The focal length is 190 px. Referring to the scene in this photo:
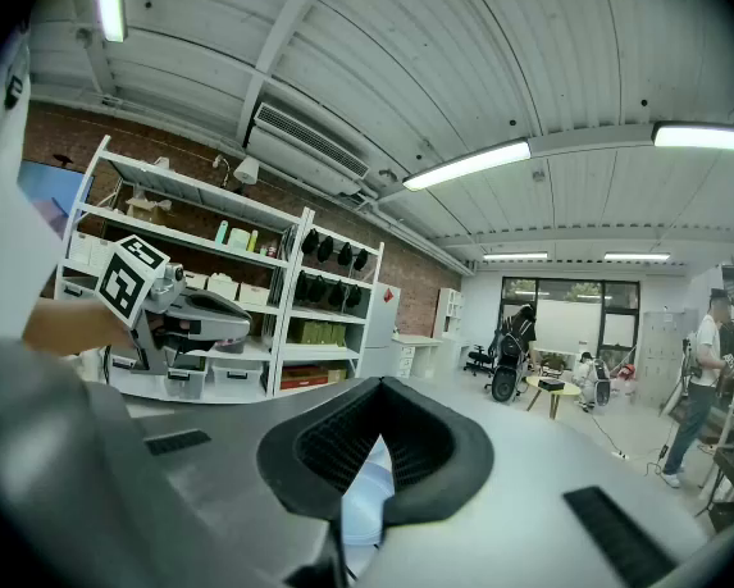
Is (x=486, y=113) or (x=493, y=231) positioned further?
(x=493, y=231)

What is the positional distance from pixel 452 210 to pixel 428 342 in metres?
2.33

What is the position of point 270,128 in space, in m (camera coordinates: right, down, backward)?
(-0.942, -1.545, -1.397)

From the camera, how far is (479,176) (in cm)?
183.2

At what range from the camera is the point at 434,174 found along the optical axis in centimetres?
153.2

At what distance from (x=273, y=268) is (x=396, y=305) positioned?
65.15 inches

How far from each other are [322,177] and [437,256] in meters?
2.96

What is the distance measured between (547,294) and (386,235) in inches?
166.21

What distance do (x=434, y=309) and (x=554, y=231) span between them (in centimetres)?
299.6

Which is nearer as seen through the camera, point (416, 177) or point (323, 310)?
point (416, 177)

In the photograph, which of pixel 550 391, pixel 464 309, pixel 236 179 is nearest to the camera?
pixel 236 179

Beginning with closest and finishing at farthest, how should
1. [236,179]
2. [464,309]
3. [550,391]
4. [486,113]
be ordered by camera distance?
[486,113], [236,179], [550,391], [464,309]

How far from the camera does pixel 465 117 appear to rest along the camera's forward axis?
1154mm

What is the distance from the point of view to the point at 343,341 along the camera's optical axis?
251.0cm

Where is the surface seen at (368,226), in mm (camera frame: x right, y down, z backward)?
(14, -1110, -3066)

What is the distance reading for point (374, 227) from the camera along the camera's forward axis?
10.352 feet

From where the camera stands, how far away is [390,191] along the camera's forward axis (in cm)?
239.3

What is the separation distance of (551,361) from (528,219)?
3354mm

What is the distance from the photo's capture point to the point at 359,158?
2015mm

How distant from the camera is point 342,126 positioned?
4.649 ft

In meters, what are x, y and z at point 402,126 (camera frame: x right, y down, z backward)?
(0.317, -1.582, -1.451)

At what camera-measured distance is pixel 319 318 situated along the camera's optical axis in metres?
1.93
